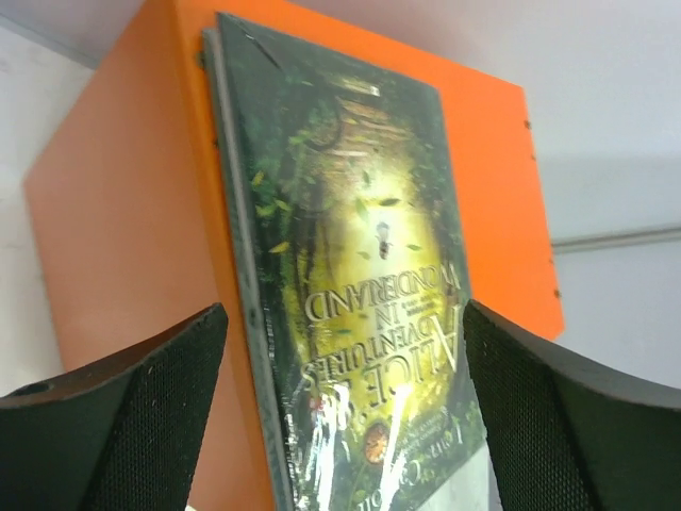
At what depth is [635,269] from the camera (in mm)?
874

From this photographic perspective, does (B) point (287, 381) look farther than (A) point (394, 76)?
No

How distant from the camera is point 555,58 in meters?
0.400

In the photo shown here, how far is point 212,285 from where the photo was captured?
163mm

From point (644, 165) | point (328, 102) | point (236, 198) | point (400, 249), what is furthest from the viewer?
point (644, 165)

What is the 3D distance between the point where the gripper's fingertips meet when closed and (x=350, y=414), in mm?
49

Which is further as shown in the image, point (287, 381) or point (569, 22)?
point (569, 22)

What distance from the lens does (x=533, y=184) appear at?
15.39 inches

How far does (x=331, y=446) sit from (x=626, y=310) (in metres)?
0.929

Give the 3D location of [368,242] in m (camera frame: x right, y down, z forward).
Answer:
(0.010, -0.007, 0.186)

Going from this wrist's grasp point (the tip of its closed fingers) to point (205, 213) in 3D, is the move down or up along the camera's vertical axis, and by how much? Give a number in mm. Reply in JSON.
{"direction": "up", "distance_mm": 35}

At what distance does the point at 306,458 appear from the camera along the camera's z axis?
150mm

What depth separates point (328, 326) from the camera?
16.4cm

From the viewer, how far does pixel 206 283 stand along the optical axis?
0.166 meters

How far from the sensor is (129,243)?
22.2 cm

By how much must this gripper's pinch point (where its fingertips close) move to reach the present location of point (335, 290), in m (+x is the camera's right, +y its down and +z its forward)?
(-0.003, -0.005, 0.019)

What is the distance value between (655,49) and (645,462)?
0.468 metres

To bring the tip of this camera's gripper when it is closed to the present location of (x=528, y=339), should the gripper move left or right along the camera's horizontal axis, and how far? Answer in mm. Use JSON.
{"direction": "right", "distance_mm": 48}

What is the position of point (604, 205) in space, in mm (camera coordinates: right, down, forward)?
(472, -94, 756)

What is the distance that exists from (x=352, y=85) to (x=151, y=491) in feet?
0.557

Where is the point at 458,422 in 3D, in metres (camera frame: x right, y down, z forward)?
(0.060, 0.090, 0.226)

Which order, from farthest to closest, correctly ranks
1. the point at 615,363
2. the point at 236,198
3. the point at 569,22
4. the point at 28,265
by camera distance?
the point at 615,363 > the point at 28,265 > the point at 569,22 > the point at 236,198

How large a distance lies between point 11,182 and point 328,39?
0.363 metres

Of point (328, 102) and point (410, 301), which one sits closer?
point (328, 102)

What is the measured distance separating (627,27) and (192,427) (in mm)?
454

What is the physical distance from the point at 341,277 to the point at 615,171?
628mm

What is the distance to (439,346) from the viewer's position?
22.0 cm
